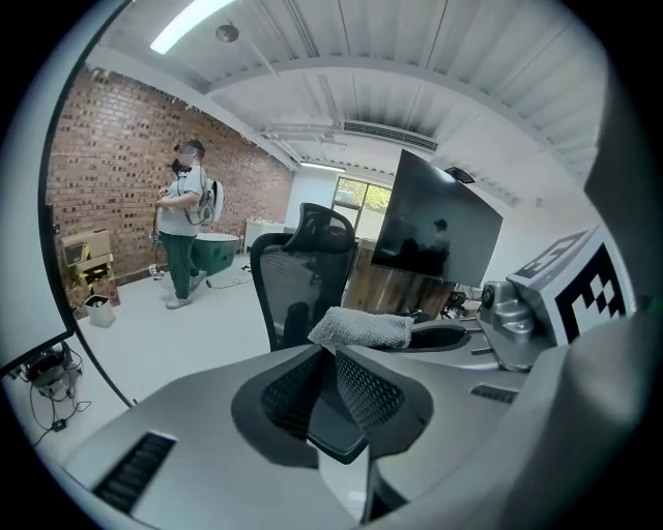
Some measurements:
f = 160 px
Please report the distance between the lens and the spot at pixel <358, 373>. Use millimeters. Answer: About 75mm.
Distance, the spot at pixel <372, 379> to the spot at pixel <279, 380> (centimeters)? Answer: About 4.5cm.
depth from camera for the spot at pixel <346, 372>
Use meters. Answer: About 0.085m.
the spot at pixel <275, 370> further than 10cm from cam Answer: No.
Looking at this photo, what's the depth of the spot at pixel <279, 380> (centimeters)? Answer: About 6.0cm.
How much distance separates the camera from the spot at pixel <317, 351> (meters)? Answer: About 0.094m.
